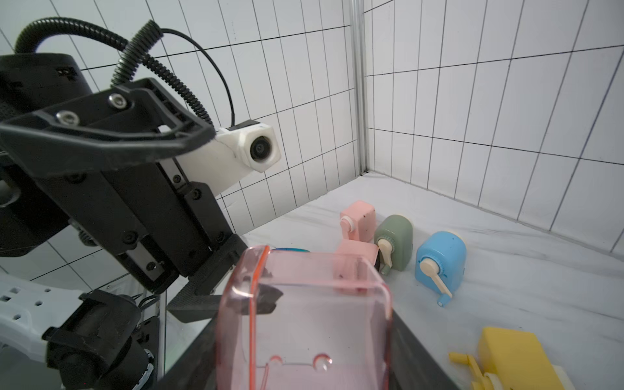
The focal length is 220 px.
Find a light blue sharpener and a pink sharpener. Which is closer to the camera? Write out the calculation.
Light blue sharpener: at (440, 255), depth ≈ 33.6 cm
Pink sharpener: at (358, 224), depth ≈ 45.9 cm
Depths: 33.6 < 45.9
Answer: light blue sharpener
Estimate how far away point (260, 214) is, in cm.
70.4
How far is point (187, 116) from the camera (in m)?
0.097
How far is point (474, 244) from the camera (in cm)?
44.3
